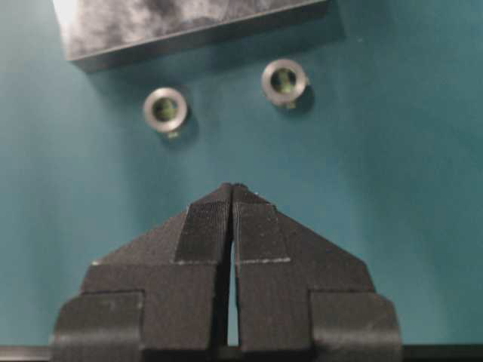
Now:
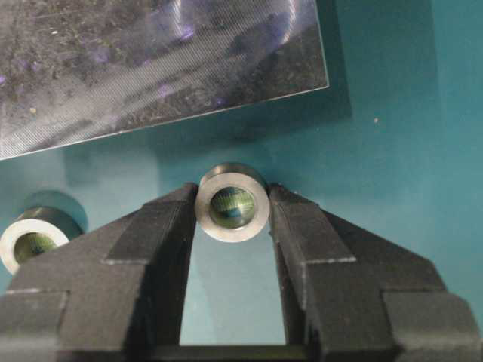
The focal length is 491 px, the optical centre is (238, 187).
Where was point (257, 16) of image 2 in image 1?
out of view
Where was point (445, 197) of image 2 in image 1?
[413, 83]
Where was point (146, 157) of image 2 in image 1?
[233, 62]
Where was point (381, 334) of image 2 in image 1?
on the gripper
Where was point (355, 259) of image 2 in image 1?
on the gripper
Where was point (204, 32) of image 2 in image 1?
out of view
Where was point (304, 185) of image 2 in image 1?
[325, 78]
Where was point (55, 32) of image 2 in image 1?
out of view
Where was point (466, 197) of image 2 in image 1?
[426, 84]
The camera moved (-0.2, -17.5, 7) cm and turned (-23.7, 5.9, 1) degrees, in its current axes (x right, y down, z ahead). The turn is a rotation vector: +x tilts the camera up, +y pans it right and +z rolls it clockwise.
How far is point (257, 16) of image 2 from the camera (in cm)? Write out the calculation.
Same point in image 1: out of view, so can't triangulate
Depth ≈ 12.8 cm
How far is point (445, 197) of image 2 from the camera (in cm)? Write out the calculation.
Same point in image 1: (413, 83)
Lens distortion: small
Corrected for the turn = (413, 83) rotated by (23.7, -5.9, -1) degrees = (382, -160)
Shift in y = -160 − 197 = -357 px
Pixels from centre = -160 − 187 = -347 px
Depth = (focal length × move down − pixels from centre × move ahead) ÷ shift = (491 × (-17.5) − (-347) × 7) ÷ (-357) = (-8592.5 − (-2429)) ÷ (-357) = -6163.5 ÷ (-357) = 17.3 cm
